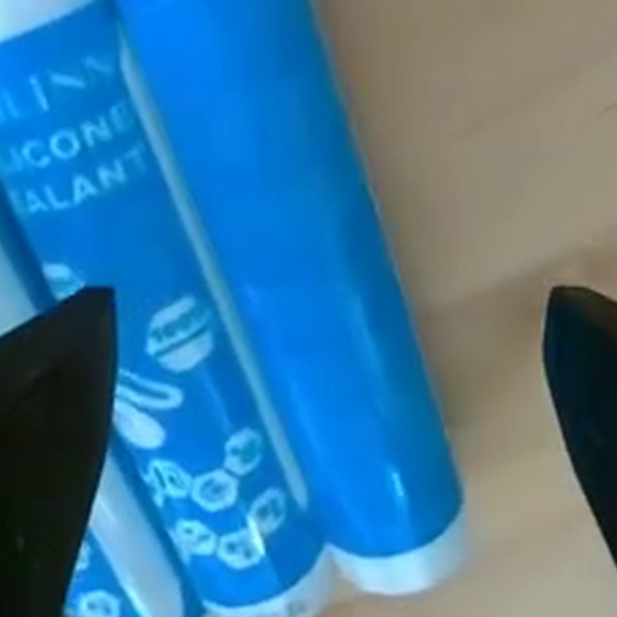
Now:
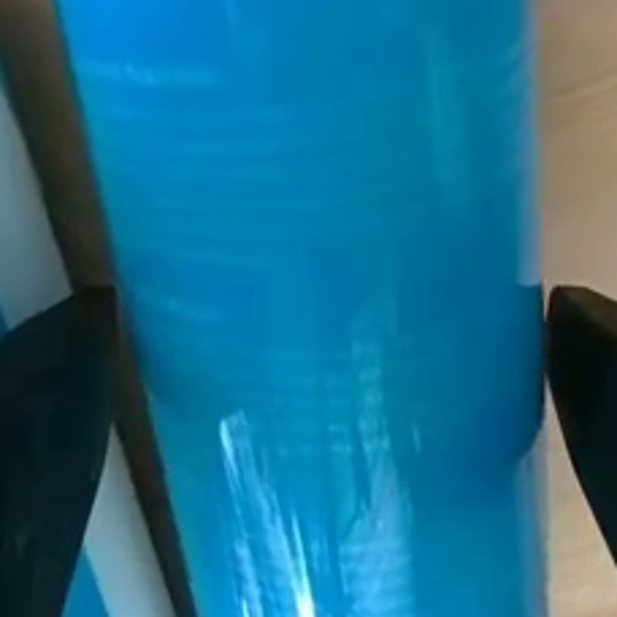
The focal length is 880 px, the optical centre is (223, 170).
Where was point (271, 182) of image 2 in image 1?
[227, 41]
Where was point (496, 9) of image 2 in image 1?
out of view
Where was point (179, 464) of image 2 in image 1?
[213, 185]
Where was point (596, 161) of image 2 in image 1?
[410, 37]
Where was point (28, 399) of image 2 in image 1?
on the gripper
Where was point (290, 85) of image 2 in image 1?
[228, 2]
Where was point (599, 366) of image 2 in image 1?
on the gripper
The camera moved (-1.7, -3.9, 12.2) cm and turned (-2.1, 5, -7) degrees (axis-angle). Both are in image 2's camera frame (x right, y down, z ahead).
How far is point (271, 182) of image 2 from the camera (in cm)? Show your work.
Same point in image 1: (227, 41)
Lens distortion: small
Without the rotation = (227, 41) rotated by (2.1, -5, 7) degrees = (168, 4)
Parallax in y = 4 - 182 = -178 px
Pixels from centre = 4 - 170 = -166 px
Depth = (focal length × move down - pixels from centre × move ahead) / parallax = (880 × (-3.9) - (-166) × 12.2) / (-178) = (-3432 - (-2025.2)) / (-178) = -1406.8 / (-178) = 7.9 cm
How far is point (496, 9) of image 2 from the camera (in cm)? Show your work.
Same point in image 1: out of view, so can't triangulate
Estimated depth ≈ 7.9 cm
